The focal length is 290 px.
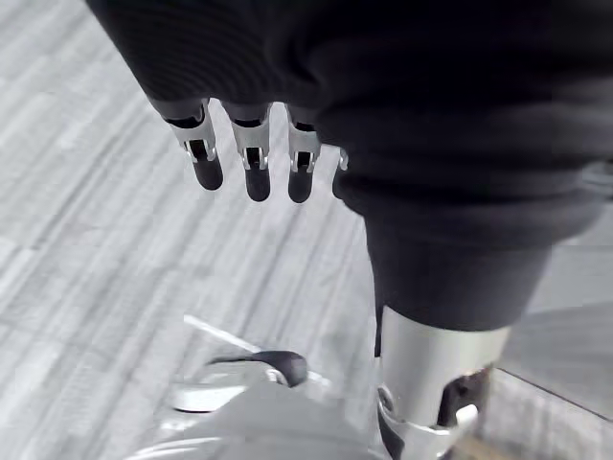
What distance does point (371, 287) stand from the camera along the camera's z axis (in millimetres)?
649

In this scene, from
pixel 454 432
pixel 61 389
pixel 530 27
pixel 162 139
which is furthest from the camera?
pixel 162 139

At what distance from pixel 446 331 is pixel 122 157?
0.70 metres

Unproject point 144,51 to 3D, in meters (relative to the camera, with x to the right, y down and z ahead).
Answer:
(-0.037, -0.041, 0.063)

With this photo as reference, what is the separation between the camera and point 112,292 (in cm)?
52.8

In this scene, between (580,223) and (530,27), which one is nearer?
(530,27)

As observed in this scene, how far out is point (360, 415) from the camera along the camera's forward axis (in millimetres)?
560

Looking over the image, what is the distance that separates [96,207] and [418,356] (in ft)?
2.15

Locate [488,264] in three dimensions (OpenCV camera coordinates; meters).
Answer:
(0.046, 0.006, 0.076)

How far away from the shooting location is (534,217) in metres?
0.07

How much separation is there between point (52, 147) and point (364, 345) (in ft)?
2.44

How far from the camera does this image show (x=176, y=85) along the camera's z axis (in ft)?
0.24

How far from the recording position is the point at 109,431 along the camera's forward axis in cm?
46.7

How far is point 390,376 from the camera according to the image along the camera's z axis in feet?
0.41

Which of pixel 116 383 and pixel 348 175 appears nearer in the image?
pixel 348 175

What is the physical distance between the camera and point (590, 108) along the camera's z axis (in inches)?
1.88

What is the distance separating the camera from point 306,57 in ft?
0.18

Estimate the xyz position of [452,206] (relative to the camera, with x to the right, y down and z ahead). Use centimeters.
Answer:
(3.2, -0.8, 6.5)

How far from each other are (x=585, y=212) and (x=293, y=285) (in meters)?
0.56

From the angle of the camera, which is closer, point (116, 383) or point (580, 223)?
point (580, 223)

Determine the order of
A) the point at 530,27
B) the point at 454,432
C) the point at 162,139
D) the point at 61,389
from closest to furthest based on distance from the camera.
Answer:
1. the point at 530,27
2. the point at 454,432
3. the point at 61,389
4. the point at 162,139

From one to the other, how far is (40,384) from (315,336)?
463 millimetres
